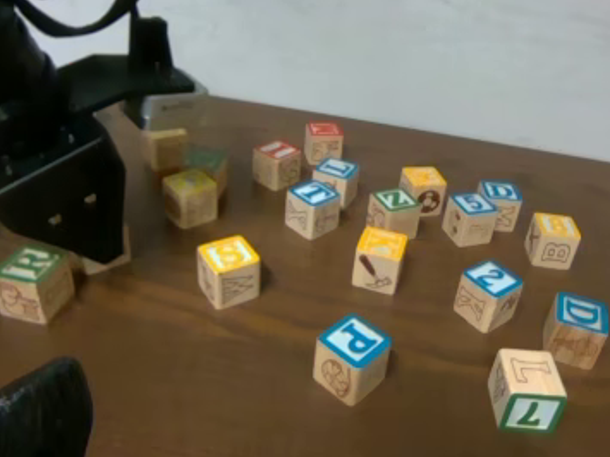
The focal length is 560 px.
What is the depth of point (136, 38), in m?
0.32
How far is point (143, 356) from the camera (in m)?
0.31
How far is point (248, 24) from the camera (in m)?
0.59
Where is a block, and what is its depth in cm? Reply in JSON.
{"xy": [354, 344], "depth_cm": 29.5}
